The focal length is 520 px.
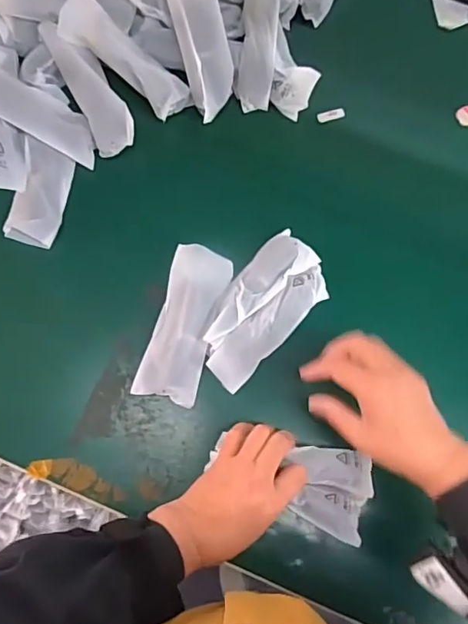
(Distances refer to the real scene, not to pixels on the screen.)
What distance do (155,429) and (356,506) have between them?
0.665 ft

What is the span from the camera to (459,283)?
0.62 m

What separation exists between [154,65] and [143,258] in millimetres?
209

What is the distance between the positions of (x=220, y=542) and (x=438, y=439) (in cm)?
19.1

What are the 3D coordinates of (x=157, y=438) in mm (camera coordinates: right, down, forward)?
(-76, 125, 500)

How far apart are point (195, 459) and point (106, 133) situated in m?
0.35

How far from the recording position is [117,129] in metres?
0.54

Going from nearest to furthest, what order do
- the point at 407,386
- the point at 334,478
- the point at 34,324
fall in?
1. the point at 407,386
2. the point at 334,478
3. the point at 34,324

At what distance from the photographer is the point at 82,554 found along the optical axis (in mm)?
347

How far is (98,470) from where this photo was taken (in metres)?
0.49

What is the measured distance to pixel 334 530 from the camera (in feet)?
1.51

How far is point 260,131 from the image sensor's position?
0.59 meters

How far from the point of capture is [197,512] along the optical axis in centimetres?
40.9

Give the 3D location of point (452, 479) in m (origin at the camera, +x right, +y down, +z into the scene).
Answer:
(0.162, 0.124, 0.383)

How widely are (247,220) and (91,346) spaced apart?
0.24 m

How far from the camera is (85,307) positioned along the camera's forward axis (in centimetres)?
61.0

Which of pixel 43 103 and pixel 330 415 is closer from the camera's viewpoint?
pixel 330 415

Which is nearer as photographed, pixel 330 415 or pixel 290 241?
pixel 330 415

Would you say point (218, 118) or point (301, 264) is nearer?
point (301, 264)

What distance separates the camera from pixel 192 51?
0.55 meters

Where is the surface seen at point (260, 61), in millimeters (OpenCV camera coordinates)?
(27, -262, 556)

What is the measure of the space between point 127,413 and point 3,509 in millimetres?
386

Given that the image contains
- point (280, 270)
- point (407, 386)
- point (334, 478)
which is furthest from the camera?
point (280, 270)
